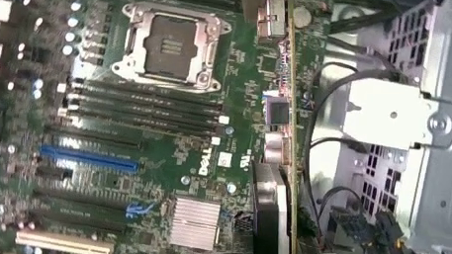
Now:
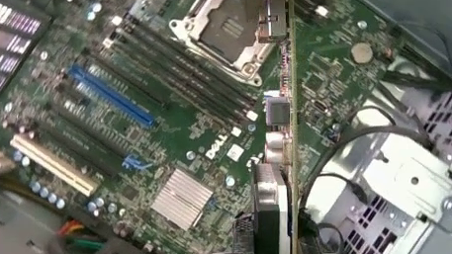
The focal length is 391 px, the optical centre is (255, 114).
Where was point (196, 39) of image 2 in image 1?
[142, 72]
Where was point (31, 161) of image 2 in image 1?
[43, 250]
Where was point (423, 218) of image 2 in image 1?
[417, 146]
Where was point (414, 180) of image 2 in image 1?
[393, 114]
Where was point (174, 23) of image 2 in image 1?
[116, 66]
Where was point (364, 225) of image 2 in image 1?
[372, 174]
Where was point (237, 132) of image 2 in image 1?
[217, 141]
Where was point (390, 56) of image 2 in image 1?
[327, 9]
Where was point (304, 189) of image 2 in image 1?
[302, 165]
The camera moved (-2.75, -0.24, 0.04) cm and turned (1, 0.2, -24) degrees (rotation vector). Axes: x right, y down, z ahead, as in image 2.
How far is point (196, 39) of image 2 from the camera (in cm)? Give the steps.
Same point in image 1: (142, 72)
Lens distortion: small
With the camera's turn undone = (142, 72) rotated by (-1, -0.2, 24) degrees = (166, 36)
Parallax in x = 166 - 196 = -30 px
Pixels from centre = 166 - 255 = -89 px
Depth = (focal length × move right - pixels from centre × move ahead) / parallax = (391 × (-2.75) - (-89) × 0.04) / (-30) = (-1075.25 - (-3.56)) / (-30) = -1071.69 / (-30) = 35.7 cm
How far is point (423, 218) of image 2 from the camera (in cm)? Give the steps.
Same point in image 1: (417, 146)
Lens distortion: small
With the camera's turn undone = (417, 146) rotated by (-1, -0.2, 24) degrees = (387, 216)
Parallax in x = 387 - 423 = -36 px
Pixels from centre = 387 - 255 = 132 px
Depth = (focal length × move right - pixels from centre × move ahead) / parallax = (391 × (-2.75) - 132 × 0.04) / (-36) = (-1075.25 - 5.28) / (-36) = -1080.53 / (-36) = 30.0 cm
